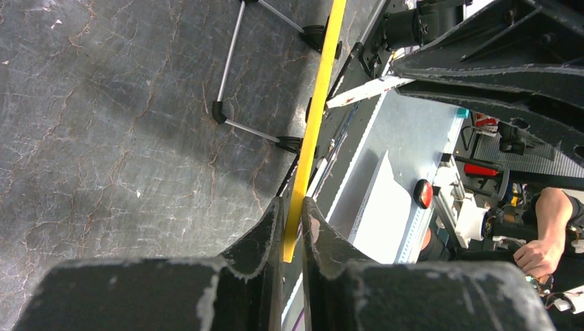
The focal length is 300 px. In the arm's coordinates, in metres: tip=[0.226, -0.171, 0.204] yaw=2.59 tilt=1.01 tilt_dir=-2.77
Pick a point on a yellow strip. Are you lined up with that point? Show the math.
Yellow strip: pixel (335, 20)
Going straight down, the gripper lands at: (153, 166)
Gap right in the image ~ 0.021 m
Gap up in the image ~ 0.089 m
Image right, in the arm's axes = (cos(yaw), sin(yaw)) = (cos(2.59), sin(2.59)) = (-0.852, 0.524)
Image up, in the arm's axes = (-sin(yaw), cos(yaw)) = (-0.524, -0.852)
Move = gap right * image right + gap up * image up = 0.021 * (-0.852, 0.524) + 0.089 * (-0.524, -0.852) = (-0.065, -0.065) m
Goal = tip + move = (0.226, -0.171) + (-0.065, -0.065) = (0.161, -0.236) m
Length of the move = sqrt((-0.065)**2 + (-0.065)**2) = 0.092 m
Lined up (within 0.02 m)? 0.092 >= 0.02, so no
